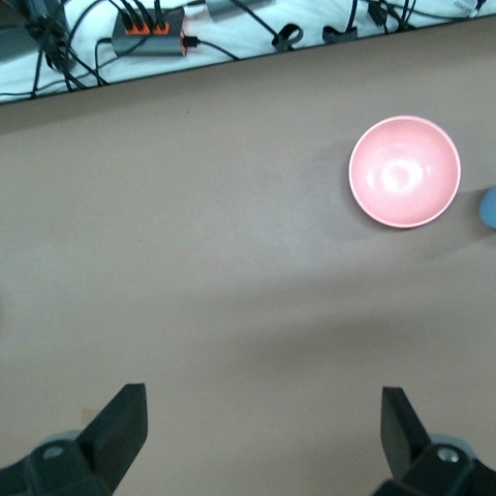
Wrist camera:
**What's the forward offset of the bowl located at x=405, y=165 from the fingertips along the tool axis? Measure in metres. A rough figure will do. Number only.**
0.38

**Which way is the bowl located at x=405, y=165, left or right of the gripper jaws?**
right

